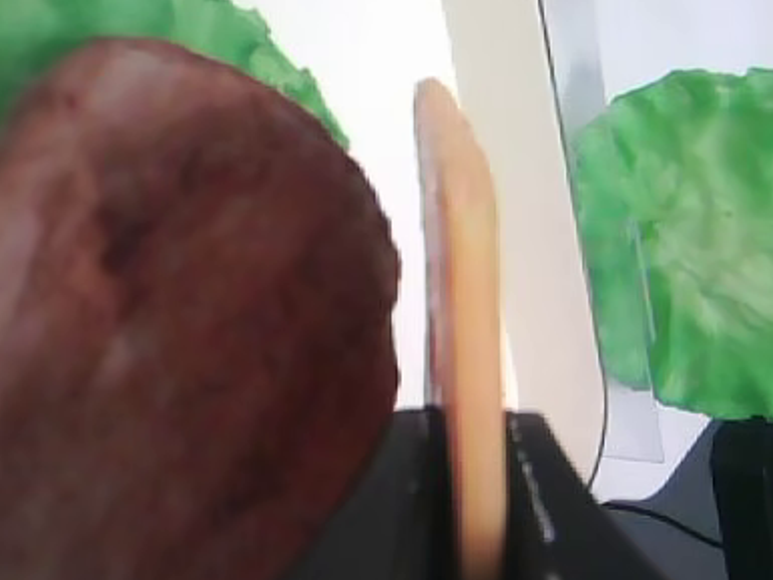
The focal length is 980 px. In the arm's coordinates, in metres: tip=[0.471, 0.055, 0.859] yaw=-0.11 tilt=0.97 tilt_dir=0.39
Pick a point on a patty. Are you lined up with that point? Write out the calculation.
Patty: at (115, 368)
Spot straight below the gripper: (251, 422)
Gap right in the image: about -0.023 m
Gap up in the image: about 0.010 m
Image right, in the arm's axes = (cos(yaw), sin(yaw)) = (cos(-0.11), sin(-0.11)) = (0.994, -0.110)
Image up, in the arm's axes = (-sin(yaw), cos(yaw)) = (0.110, 0.994)
Move = gap right * image right + gap up * image up = -0.023 * (0.994, -0.110) + 0.010 * (0.110, 0.994) = (-0.022, 0.012) m
New position = tip + move = (0.471, 0.055) + (-0.022, 0.012) = (0.449, 0.067) m
Distance to move = sqrt((-0.022)^2 + 0.012^2) = 0.025 m
Lined up (within 0.02 m)? 0.025 >= 0.02, so no
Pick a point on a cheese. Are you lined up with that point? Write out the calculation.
Cheese: at (462, 249)
Spot straight below the gripper: (251, 422)
Gap right in the image: about -0.022 m (measured parallel to the ground, though from here the point appears right of the landing spot)
Gap up in the image: about 0.024 m
Image right, in the arm's axes = (cos(yaw), sin(yaw)) = (cos(-0.11), sin(-0.11)) = (0.994, -0.110)
Image up, in the arm's axes = (-sin(yaw), cos(yaw)) = (0.110, 0.994)
Move = gap right * image right + gap up * image up = -0.022 * (0.994, -0.110) + 0.024 * (0.110, 0.994) = (-0.019, 0.026) m
New position = tip + move = (0.471, 0.055) + (-0.019, 0.026) = (0.452, 0.081) m
Distance to move = sqrt((-0.019)^2 + 0.026^2) = 0.032 m
Lined up (within 0.02 m)? 0.032 >= 0.02, so no
